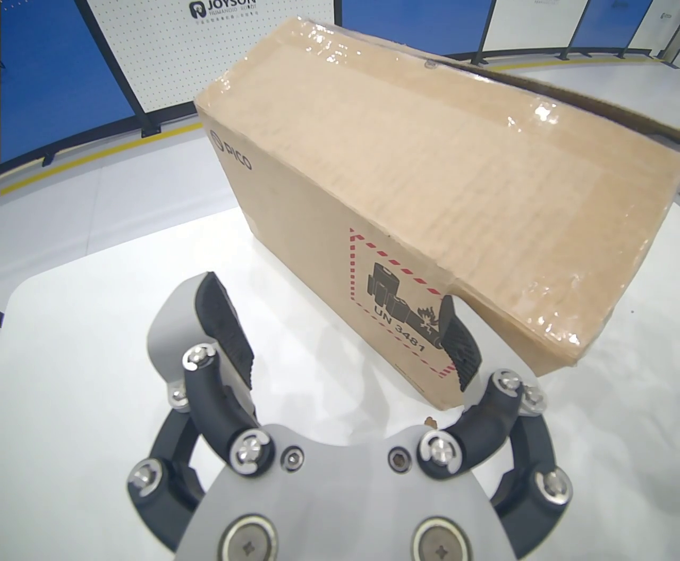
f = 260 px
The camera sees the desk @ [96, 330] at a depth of 26.9 cm.
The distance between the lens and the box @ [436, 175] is 11.9 cm.
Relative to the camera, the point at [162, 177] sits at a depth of 146.1 cm.
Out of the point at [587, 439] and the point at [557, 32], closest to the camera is the point at [587, 439].
